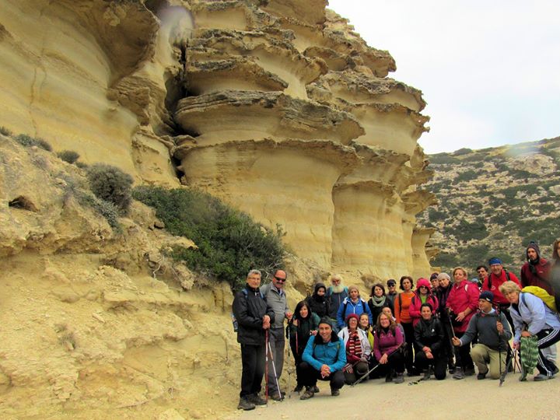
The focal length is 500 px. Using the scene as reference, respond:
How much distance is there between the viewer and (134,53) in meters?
11.0

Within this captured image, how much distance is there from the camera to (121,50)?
35.8ft

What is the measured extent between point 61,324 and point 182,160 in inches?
353

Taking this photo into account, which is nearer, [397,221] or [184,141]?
[184,141]

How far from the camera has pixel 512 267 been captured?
34482 millimetres

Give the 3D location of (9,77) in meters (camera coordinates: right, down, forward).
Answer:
(-4.76, -2.35, 9.23)

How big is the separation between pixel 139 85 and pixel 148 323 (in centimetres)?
768

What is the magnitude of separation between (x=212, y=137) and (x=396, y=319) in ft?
26.5

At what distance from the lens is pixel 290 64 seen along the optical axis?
16462 mm

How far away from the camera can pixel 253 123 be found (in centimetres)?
1388

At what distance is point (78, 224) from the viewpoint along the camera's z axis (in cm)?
679

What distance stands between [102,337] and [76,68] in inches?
257

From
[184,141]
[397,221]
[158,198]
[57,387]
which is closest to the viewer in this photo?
[57,387]

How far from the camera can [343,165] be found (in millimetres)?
15223

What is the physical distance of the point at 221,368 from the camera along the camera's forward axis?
7.07 metres

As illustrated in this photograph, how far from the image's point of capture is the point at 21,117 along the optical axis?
9.12 m

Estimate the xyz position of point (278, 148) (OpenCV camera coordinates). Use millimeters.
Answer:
(-23, -1676, 13871)

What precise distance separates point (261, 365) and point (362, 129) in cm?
1090

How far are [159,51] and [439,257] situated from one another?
32430 mm

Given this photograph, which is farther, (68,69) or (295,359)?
(68,69)

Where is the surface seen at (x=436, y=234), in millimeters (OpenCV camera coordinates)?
(14194, 2216, 44910)

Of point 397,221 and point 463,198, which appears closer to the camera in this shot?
point 397,221

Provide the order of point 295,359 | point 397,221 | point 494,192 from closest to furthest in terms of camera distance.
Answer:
1. point 295,359
2. point 397,221
3. point 494,192
